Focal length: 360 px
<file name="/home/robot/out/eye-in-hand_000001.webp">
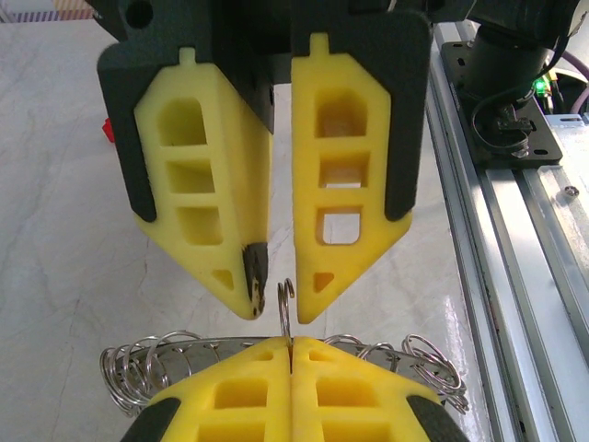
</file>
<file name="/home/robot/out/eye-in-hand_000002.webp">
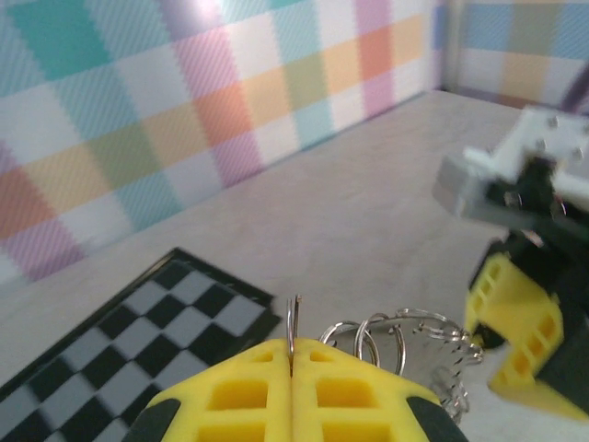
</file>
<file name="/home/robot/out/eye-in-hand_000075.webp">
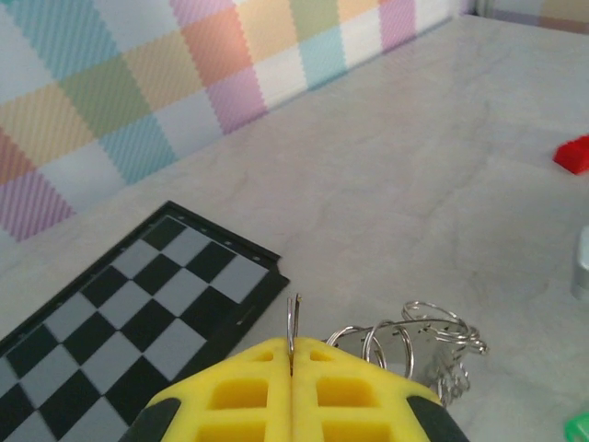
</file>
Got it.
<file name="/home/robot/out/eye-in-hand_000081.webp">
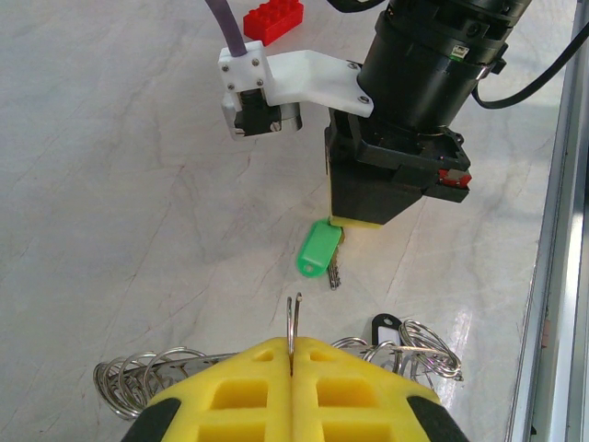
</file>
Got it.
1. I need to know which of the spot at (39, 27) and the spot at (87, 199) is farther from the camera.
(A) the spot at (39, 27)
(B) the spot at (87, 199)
A
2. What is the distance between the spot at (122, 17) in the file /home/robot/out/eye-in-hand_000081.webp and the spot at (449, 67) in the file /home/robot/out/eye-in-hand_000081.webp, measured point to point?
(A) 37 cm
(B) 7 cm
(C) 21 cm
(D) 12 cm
A
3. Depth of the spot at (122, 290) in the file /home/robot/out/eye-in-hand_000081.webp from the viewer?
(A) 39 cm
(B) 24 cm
B
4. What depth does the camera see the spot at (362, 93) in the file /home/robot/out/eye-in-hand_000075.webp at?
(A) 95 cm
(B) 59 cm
B
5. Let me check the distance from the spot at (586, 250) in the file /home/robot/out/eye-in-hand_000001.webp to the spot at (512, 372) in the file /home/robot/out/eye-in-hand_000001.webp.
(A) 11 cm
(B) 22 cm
A
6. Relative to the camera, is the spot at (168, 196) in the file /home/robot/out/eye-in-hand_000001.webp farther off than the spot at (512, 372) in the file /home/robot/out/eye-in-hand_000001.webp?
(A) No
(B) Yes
A
